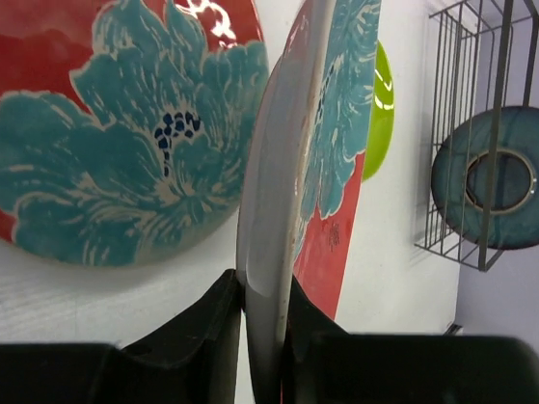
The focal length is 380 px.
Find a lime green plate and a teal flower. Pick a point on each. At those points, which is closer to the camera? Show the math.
Lime green plate: pixel (383, 108), depth ≈ 42.4 cm
Teal flower: pixel (123, 182), depth ≈ 21.5 cm
Comparison: 21.5 < 42.4
Answer: teal flower
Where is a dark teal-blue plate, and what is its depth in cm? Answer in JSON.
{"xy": [535, 204], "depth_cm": 51.3}
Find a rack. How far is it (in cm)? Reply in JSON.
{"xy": [471, 24], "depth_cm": 69.6}
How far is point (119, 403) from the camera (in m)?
0.038
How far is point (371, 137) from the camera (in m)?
0.420
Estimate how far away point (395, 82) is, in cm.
49.5
